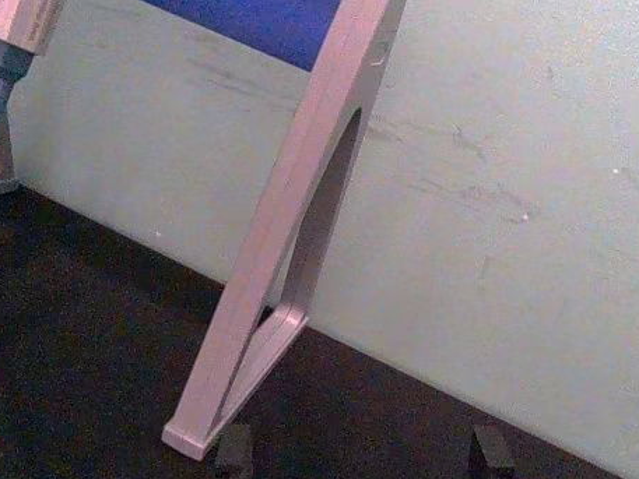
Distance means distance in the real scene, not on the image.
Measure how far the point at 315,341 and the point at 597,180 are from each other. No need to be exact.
9 inches
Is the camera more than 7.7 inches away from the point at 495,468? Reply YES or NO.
NO
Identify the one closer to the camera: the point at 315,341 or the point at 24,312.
the point at 24,312
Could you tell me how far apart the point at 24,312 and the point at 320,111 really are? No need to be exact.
9 inches
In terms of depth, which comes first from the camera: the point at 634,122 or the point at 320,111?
the point at 320,111
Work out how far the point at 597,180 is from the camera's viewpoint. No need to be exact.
14 inches
